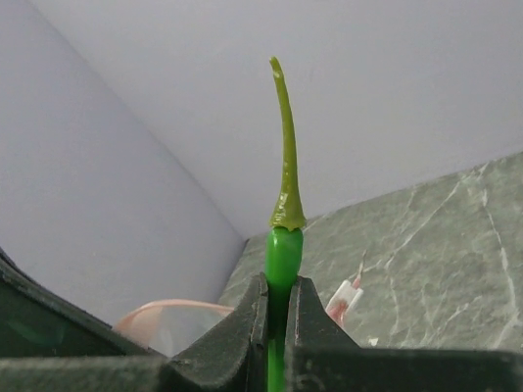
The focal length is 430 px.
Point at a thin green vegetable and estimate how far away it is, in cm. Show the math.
Location: (283, 249)
Edges: (265, 263), (300, 264)
Size in pixels = sqrt((300 - 265)**2 + (264 - 263)**2) = 35 px
True size ~ 1.1 cm
Depth = focal length * true size / size in pixels = 430 * 1.1 / 35 = 13.5 cm
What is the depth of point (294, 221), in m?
0.132
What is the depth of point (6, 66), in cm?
56.3
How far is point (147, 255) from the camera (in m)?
0.668
